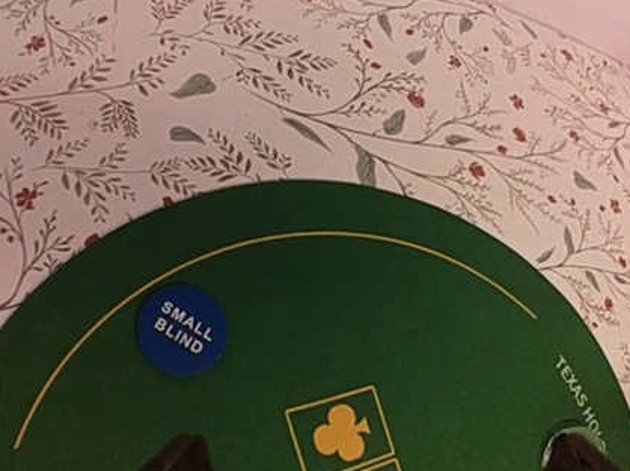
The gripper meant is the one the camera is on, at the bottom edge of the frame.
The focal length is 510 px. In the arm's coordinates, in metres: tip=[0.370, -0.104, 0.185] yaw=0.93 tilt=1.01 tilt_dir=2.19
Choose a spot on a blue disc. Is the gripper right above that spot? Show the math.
Blue disc: pixel (183, 328)
Where the gripper would land: (227, 454)
Gap right in the picture ≈ -0.029 m
Gap up in the picture ≈ 0.063 m
Picture right, in the arm's axes = (cos(yaw), sin(yaw)) = (cos(0.93), sin(0.93)) = (0.598, 0.802)
Picture up, in the arm's axes = (-sin(yaw), cos(yaw)) = (-0.802, 0.598)
Move = gap right × picture right + gap up × picture up = -0.029 × (0.598, 0.802) + 0.063 × (-0.802, 0.598) = (-0.068, 0.014) m
Goal = tip + move = (0.370, -0.104) + (-0.068, 0.014) = (0.302, -0.090) m
Distance to move = √((-0.068)² + 0.014²) = 0.069 m
Lined up (within 0.02 m)? 0.069 ≥ 0.02, so no
